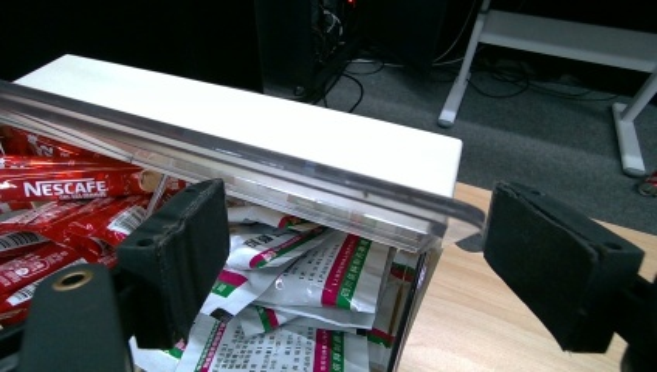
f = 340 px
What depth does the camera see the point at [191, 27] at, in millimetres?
1146 millimetres

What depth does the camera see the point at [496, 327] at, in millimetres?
345 millimetres

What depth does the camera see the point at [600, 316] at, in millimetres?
66 millimetres

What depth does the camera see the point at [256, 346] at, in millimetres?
151 millimetres

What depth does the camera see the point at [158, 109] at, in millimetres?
187 millimetres

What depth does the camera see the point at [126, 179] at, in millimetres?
200 millimetres

